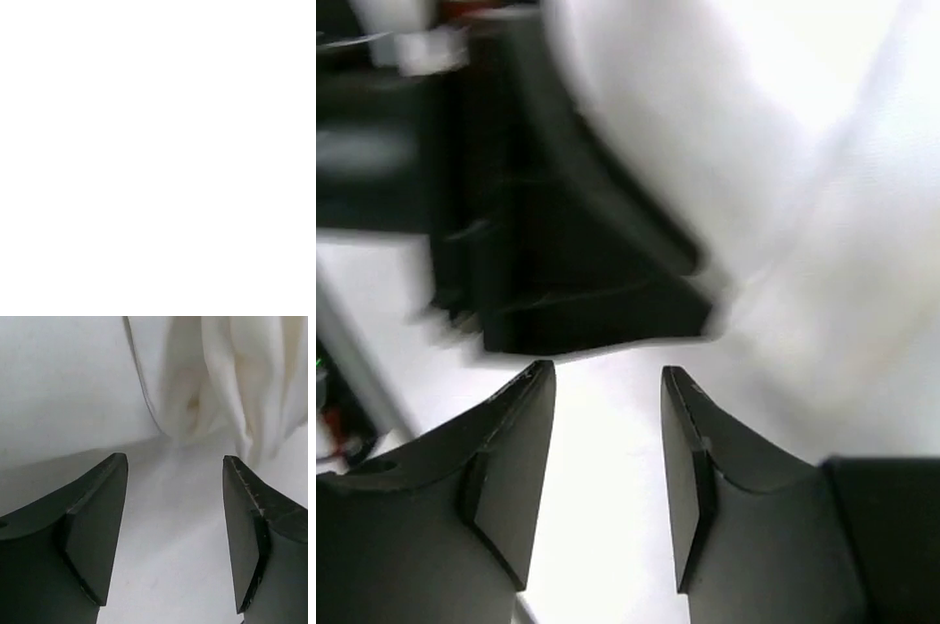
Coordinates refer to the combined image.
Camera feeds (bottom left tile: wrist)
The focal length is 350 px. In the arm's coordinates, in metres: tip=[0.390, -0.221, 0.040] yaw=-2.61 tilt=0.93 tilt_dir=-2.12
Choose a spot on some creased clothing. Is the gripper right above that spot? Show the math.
Creased clothing: at (264, 338)
Where the gripper would land: (133, 442)
Offset right in the picture ~ 0.031 m
Offset up in the picture ~ 0.050 m
Picture right, in the arm's axes = (cos(yaw), sin(yaw)) = (cos(-2.61), sin(-2.61)) = (-0.862, -0.507)
Picture up, in the arm's axes = (-sin(yaw), cos(yaw)) = (0.507, -0.862)
Move = offset right * picture right + offset up * picture up = 0.031 * (-0.862, -0.507) + 0.050 * (0.507, -0.862) = (-0.001, -0.059) m
New position = tip + move = (0.390, -0.221) + (-0.001, -0.059) = (0.389, -0.280) m
Length of the move = sqrt((-0.001)**2 + (-0.059)**2) = 0.059 m
Lined up (within 0.02 m)? 0.059 >= 0.02, so no
